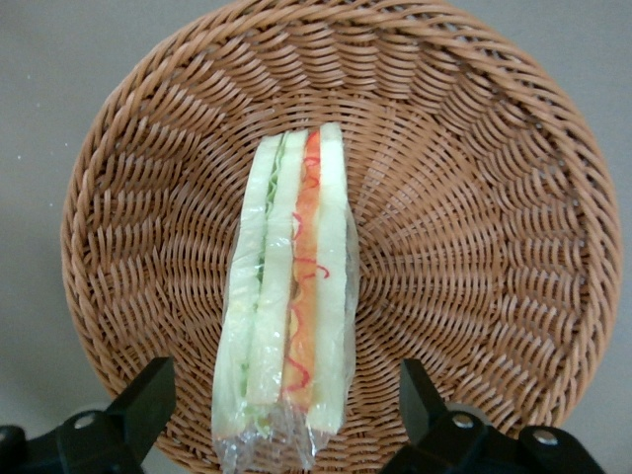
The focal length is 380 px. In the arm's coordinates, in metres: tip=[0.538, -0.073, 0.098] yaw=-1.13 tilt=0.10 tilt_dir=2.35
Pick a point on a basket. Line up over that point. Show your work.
Basket: pixel (475, 197)
Where the gripper would land: (290, 364)
Gap right in the image ≈ 0.099 m
Gap up in the image ≈ 0.064 m
Image right, in the arm's axes = (cos(yaw), sin(yaw)) = (cos(-1.13), sin(-1.13)) = (0.427, -0.904)
Image up, in the arm's axes = (-sin(yaw), cos(yaw)) = (0.904, 0.427)
Move = gap right × image right + gap up × image up = 0.099 × (0.427, -0.904) + 0.064 × (0.904, 0.427) = (0.100, -0.062) m
Goal = tip + move = (0.538, -0.073) + (0.100, -0.062) = (0.638, -0.135) m
Distance to move = √(0.100² + (-0.062)²) = 0.118 m
Lined up before the move (within 0.02 m)? 0.118 ≥ 0.02, so no
